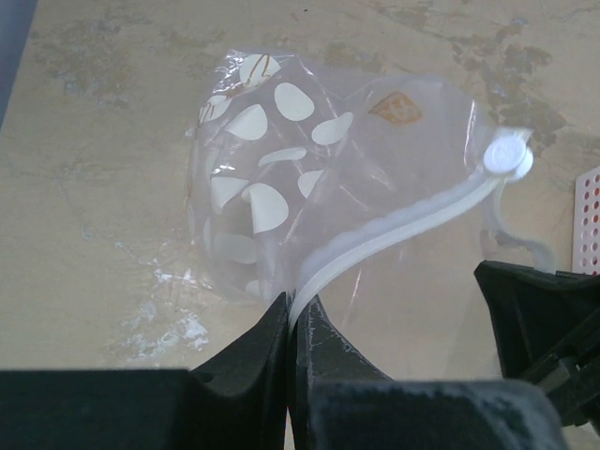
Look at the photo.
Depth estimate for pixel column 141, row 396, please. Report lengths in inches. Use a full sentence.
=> In camera coordinates, pixel column 141, row 396 has a depth of 1.3 inches.
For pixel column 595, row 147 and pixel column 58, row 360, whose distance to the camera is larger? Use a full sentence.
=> Comparing how far pixel column 595, row 147 and pixel column 58, row 360 are from the camera, the farther is pixel column 595, row 147.
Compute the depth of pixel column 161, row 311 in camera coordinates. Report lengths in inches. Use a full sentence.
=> The range from the camera to pixel column 161, row 311 is 15.9 inches.
